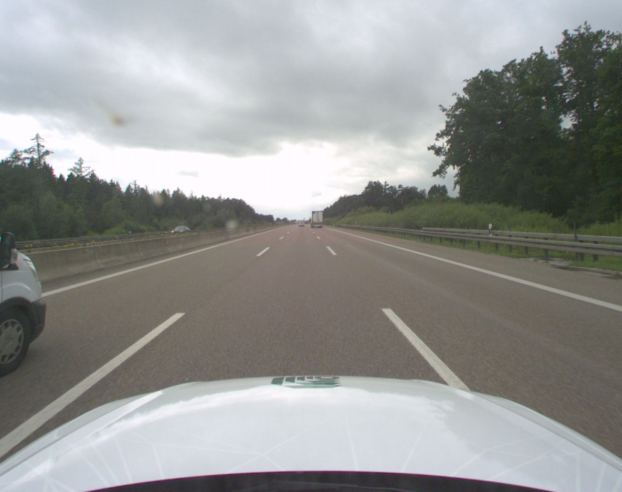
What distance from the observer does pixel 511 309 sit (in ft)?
23.6

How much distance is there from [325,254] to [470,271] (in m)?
8.00

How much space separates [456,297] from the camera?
8.32 meters

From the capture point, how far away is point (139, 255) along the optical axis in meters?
17.0

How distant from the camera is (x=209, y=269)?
44.8 ft

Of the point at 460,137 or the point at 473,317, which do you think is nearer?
the point at 473,317

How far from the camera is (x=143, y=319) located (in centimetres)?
671

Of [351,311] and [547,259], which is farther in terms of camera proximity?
[547,259]

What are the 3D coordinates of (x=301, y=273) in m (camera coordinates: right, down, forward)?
(-0.34, 0.78, 12.16)

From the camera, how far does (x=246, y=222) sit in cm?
5387

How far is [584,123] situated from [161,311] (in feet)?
193

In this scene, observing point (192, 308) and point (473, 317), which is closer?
point (473, 317)

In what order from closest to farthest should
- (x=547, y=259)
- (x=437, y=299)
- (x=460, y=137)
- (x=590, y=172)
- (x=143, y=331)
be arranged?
(x=143, y=331) < (x=437, y=299) < (x=547, y=259) < (x=460, y=137) < (x=590, y=172)

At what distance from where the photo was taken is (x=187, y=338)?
219 inches

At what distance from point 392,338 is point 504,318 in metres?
2.09

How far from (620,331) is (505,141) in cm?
5900

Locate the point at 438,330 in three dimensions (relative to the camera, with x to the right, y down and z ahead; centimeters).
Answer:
(173, 113, 588)

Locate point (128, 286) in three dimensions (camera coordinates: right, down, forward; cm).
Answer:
(-457, 98, 1025)

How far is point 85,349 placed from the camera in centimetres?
511

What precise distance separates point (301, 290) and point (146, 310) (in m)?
3.33

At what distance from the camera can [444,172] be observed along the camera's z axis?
238ft

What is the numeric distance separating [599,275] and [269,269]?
9259 millimetres

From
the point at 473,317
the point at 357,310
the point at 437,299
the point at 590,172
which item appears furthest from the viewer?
the point at 590,172
